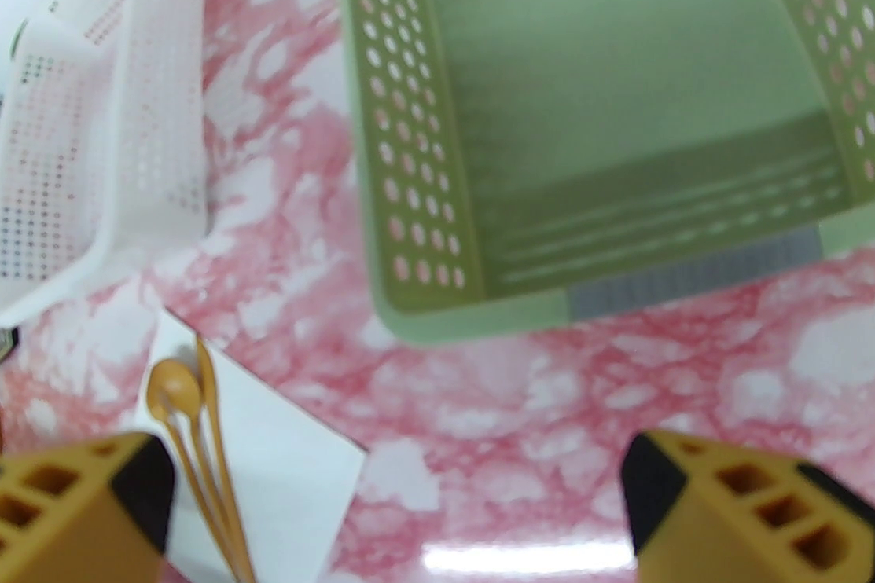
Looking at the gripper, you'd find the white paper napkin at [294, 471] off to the left in this shot.
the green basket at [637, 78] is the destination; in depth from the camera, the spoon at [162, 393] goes closer
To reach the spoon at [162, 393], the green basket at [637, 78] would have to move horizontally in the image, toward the left.
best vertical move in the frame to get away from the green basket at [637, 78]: down
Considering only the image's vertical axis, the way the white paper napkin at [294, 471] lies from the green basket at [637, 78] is down.
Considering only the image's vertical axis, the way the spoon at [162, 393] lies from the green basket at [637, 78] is down.
